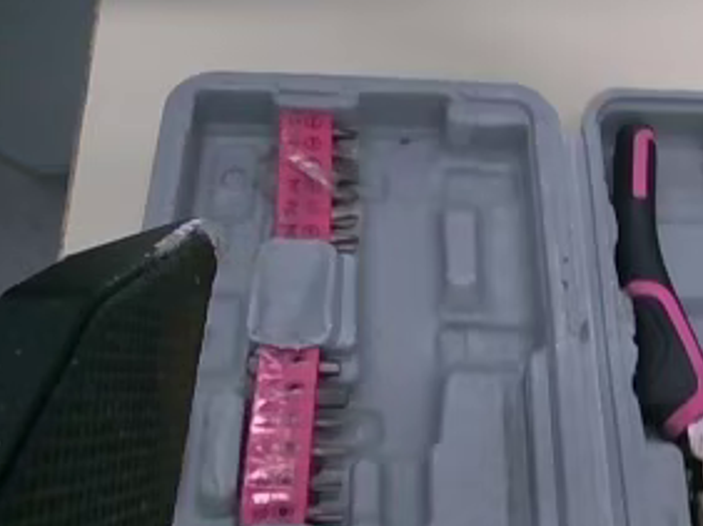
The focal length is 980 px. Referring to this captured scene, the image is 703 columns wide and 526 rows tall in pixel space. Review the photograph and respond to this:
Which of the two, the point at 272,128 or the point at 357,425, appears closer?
the point at 357,425

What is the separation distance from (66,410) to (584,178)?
0.766 feet

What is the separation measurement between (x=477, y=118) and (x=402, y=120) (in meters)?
0.024

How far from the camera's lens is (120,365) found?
0.257 ft

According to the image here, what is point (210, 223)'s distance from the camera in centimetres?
29.4

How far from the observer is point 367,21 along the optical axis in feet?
1.116

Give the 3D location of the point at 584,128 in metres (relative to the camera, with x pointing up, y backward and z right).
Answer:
(0.041, -0.290, 0.071)

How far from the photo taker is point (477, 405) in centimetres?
25.2

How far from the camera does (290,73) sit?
32.9 centimetres

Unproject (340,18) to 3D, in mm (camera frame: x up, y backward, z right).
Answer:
(86, -341, -4)

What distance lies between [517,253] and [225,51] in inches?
4.98

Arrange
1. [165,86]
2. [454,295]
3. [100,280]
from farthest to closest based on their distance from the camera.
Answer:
[165,86], [454,295], [100,280]

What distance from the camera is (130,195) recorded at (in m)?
0.307

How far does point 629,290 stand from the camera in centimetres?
26.8

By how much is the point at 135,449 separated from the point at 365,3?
285 mm

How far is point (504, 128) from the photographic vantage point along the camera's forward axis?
0.292 m

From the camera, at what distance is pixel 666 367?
254 mm

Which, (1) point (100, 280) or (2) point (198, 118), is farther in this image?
(2) point (198, 118)

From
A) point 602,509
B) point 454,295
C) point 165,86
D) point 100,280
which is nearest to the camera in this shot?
point 100,280

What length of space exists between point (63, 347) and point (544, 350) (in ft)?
0.661

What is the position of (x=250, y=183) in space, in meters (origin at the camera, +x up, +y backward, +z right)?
(0.024, -0.301, -0.030)

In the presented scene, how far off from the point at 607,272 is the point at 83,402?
21.4 centimetres

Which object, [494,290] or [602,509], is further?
[494,290]
